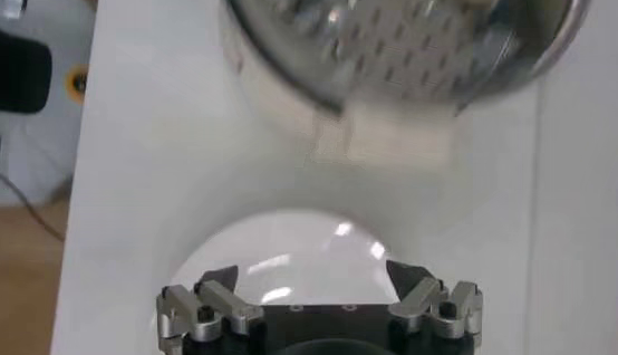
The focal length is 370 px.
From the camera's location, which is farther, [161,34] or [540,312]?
[540,312]

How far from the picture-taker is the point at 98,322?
15.01 inches

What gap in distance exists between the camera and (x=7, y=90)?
79.0 cm

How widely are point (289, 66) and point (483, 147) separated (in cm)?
34.4

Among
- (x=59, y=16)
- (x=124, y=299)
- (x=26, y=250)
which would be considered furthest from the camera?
(x=26, y=250)

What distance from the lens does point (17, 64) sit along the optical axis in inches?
31.34

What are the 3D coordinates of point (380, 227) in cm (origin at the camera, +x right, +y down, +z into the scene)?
(9.0, 6.3, 46.7)

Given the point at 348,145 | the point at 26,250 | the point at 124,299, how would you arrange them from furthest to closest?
1. the point at 26,250
2. the point at 124,299
3. the point at 348,145

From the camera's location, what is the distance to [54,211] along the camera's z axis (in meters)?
1.004

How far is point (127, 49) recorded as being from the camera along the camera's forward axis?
0.408m

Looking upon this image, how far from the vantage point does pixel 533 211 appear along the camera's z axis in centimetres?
52.1

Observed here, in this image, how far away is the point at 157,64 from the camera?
41.5 centimetres

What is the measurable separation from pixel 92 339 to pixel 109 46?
321 mm

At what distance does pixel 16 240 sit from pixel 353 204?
3.431 feet

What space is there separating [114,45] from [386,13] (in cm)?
29.6

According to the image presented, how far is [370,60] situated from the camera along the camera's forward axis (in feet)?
1.050

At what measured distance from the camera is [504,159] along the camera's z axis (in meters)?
0.518

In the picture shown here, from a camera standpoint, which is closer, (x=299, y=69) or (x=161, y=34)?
(x=299, y=69)

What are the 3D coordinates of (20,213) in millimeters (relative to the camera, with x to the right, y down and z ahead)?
(-819, 102, 1004)

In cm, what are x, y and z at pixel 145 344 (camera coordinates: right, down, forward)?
(-18.0, 18.3, 39.1)

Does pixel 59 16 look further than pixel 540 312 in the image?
Yes

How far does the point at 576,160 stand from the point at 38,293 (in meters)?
1.295

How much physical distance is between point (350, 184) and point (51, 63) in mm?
806
